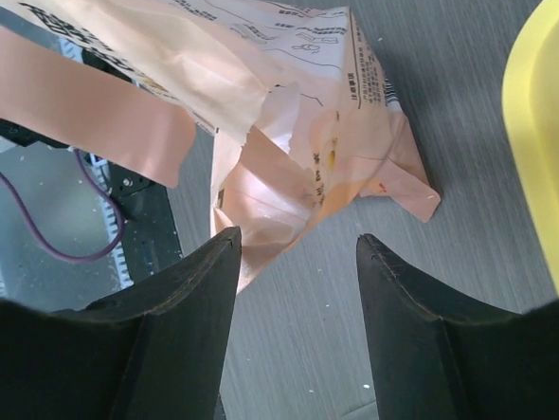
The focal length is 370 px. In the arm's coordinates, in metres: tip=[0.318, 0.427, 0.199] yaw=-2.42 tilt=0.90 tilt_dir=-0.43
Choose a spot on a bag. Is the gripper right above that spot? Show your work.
Bag: at (291, 88)
Going straight down, the gripper lands at: (297, 236)
Offset right in the image ≈ -0.004 m
Offset up in the image ≈ 0.059 m
Image right, in the arm's axes = (cos(yaw), sin(yaw)) = (cos(-2.42), sin(-2.42)) = (-0.751, -0.661)
Image up, in the arm's axes = (-sin(yaw), cos(yaw)) = (0.661, -0.751)
Move = offset right × image right + offset up × image up = -0.004 × (-0.751, -0.661) + 0.059 × (0.661, -0.751) = (0.042, -0.042) m
Target = tip + move = (0.318, 0.427) + (0.042, -0.042) = (0.360, 0.385) m
Length of the move = √(0.042² + (-0.042)²) = 0.059 m
Lined up (within 0.02 m)? 0.059 ≥ 0.02, so no
